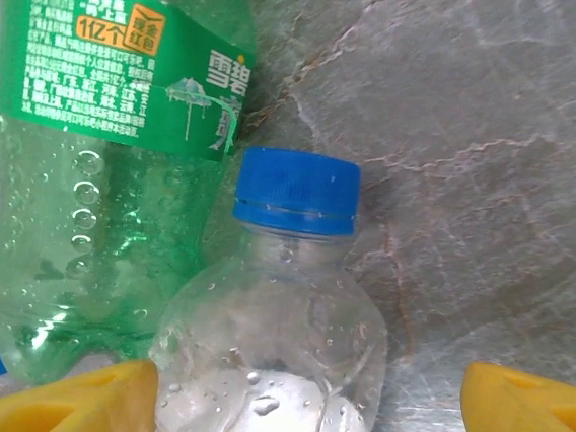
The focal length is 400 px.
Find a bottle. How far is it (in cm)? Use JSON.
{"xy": [268, 352], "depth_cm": 9.0}
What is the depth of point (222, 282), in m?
0.10
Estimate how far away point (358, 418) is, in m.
0.10
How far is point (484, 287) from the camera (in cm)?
10.9
